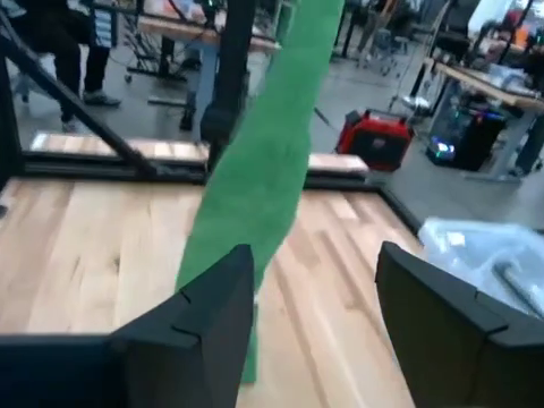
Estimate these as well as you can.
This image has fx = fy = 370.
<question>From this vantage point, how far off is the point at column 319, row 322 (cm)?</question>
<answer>50.2 centimeters</answer>
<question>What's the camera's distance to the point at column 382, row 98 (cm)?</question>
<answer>457.5 centimeters</answer>
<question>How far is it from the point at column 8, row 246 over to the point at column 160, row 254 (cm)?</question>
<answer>19.9 centimeters</answer>
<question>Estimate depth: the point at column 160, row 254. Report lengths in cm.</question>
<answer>55.5 centimeters</answer>
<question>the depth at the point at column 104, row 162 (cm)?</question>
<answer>70.7 centimeters</answer>
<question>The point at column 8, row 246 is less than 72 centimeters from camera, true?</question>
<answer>Yes</answer>
